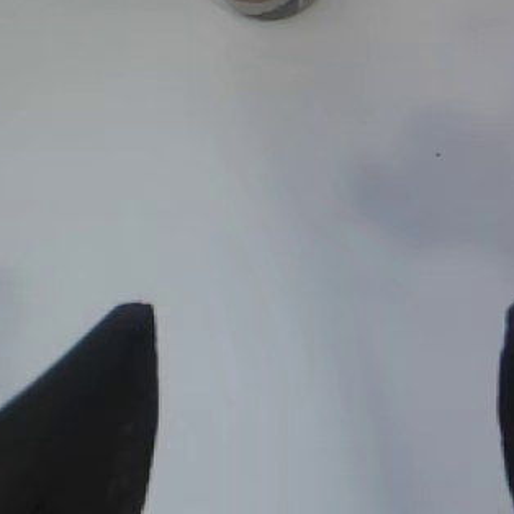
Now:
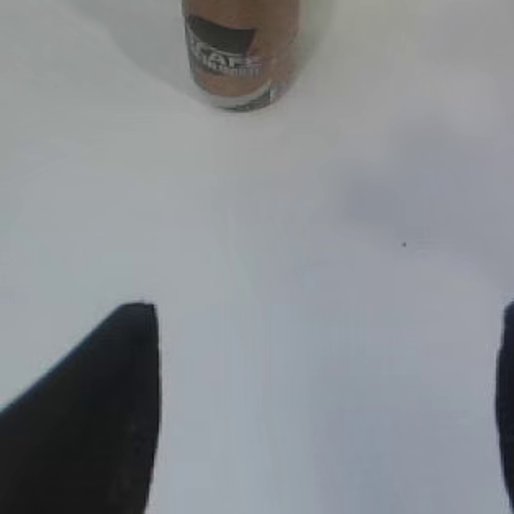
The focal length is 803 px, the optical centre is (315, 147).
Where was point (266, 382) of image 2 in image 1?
[296, 290]
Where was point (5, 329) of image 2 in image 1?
[31, 237]
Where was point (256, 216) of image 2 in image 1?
[284, 126]
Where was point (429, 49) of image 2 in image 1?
out of view
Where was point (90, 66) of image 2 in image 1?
out of view
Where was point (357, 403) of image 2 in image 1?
[390, 312]
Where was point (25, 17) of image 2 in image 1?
out of view
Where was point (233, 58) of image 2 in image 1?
out of view
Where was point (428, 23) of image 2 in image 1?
out of view
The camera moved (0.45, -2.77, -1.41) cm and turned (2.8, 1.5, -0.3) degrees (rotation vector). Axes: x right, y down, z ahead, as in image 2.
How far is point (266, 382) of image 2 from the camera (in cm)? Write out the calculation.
Same point in image 1: (296, 290)
Lens distortion: small
Corrected for the turn = (296, 290) rotated by (-2.8, -1.5, 0.3) degrees = (274, 331)
Shift in y = 331 − 382 = -51 px
Pixels from centre = 331 − 147 = 184 px
Depth = (focal length × move down − pixels from centre × move ahead) / shift = (803 × (-2.77) − 184 × (-1.41)) / (-51) = (-2224.31 − (-259.44)) / (-51) = -1964.87 / (-51) = 38.5 cm
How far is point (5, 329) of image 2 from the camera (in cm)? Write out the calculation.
Same point in image 1: (31, 237)
Lens distortion: small
Corrected for the turn = (31, 237) rotated by (-2.8, -1.5, 0.3) degrees = (5, 276)
Shift in y = 276 − 329 = -53 px
Pixels from centre = 276 − 147 = 129 px
Depth = (focal length × move down − pixels from centre × move ahead) / shift = (803 × (-2.77) − 129 × (-1.41)) / (-53) = (-2224.31 − (-181.89)) / (-53) = -2042.42 / (-53) = 38.5 cm
